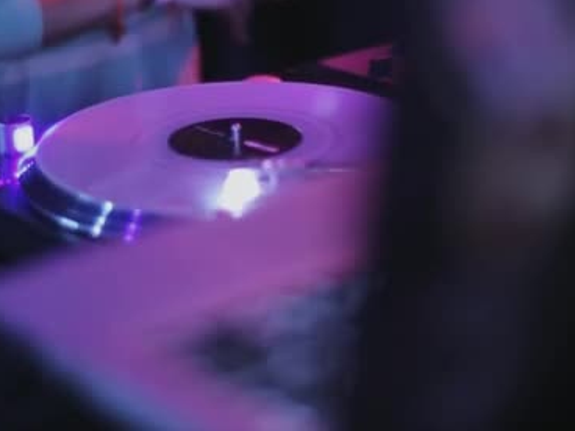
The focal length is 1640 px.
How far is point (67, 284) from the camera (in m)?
0.896
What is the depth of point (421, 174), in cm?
74.2
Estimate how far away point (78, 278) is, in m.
0.902
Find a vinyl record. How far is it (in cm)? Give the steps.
Position in the image: (202, 147)
Edges: (24, 181), (386, 113)
Apparent size = √((386 - 24)² + (181 - 113)²) = 368 px
True size ≈ 30.0 cm
Depth = focal length · true size / apparent size = 1640 · 30.0 / 368 = 133.7 cm
